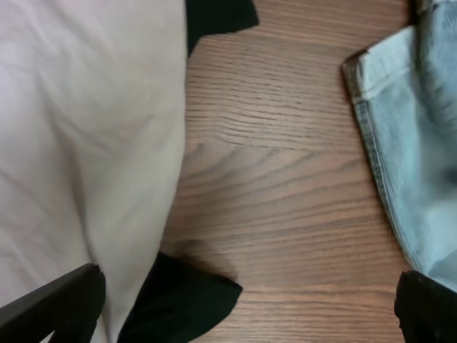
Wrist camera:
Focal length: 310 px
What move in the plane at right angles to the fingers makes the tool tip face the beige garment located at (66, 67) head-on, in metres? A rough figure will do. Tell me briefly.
Just 0.11 meters to the left and 0.05 meters up.
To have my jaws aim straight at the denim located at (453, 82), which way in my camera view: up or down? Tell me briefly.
Up in the wrist-cam view.
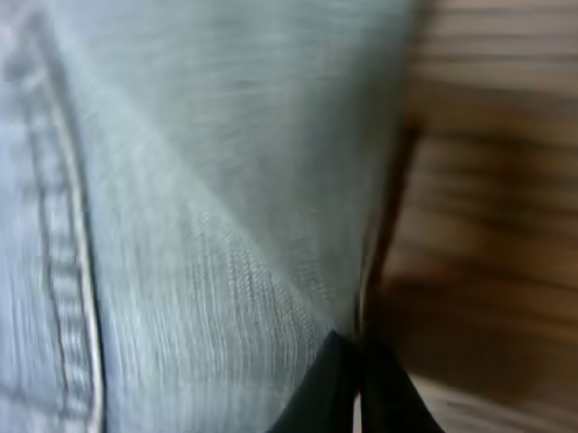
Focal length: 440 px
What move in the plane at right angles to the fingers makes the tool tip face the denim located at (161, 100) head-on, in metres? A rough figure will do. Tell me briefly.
Just 0.05 meters to the left and 0.05 meters up.
